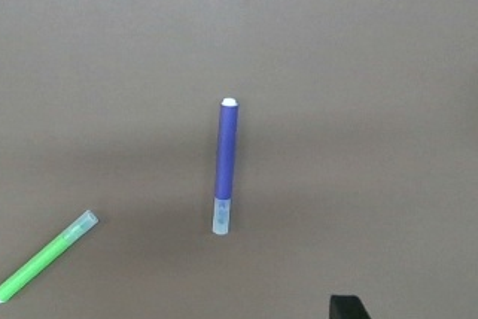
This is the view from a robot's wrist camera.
Q1. From the camera's spot, on which side of the purple pen at column 225, row 166 should I tell someone to look for the green pen at column 43, row 258, right or left?
A1. left

Q2. Would a coin placed midway between the green pen at column 43, row 258 and the purple pen at column 225, row 166 be on the right of the purple pen at column 225, row 166 in the photo?
A2. no

